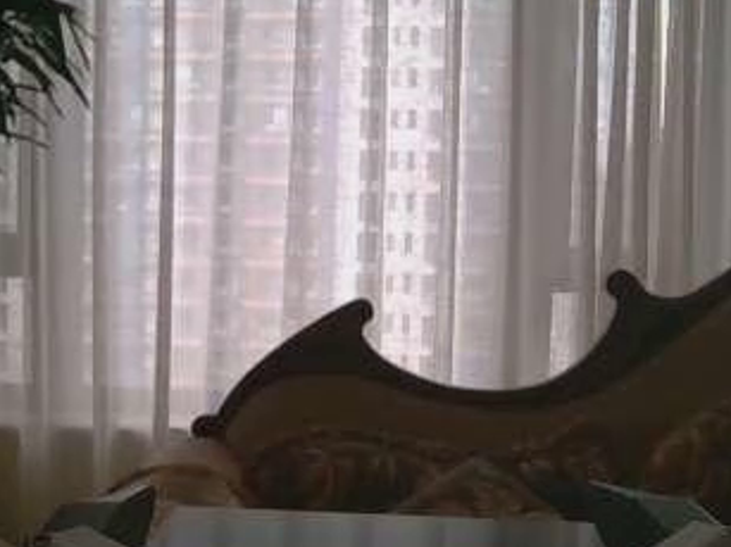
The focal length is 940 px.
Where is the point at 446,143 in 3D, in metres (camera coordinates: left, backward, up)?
(-0.212, -2.526, 0.346)

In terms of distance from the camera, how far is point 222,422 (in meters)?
1.938

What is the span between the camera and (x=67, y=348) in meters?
2.527

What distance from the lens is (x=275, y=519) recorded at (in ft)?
2.283

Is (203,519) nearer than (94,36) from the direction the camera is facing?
Yes

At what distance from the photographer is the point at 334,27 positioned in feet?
8.230

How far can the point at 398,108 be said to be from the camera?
2.520 m

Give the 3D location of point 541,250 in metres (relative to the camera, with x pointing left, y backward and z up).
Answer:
(-0.469, -2.541, 0.060)

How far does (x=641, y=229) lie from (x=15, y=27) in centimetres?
165.4

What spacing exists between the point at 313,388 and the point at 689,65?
1.388 meters

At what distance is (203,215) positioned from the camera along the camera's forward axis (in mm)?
2517

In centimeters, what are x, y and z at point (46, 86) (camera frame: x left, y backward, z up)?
(72.5, -209.6, 42.4)

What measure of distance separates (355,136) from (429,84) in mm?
241

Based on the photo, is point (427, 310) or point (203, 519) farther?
point (427, 310)

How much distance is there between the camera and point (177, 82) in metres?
2.503

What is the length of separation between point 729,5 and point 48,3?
1.758 metres

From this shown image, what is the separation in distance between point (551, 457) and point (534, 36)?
4.072ft

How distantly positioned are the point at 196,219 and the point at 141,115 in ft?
1.043

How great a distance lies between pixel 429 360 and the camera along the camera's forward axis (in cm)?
253.6

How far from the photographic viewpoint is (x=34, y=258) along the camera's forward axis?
2.521 meters

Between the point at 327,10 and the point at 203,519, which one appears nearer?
the point at 203,519
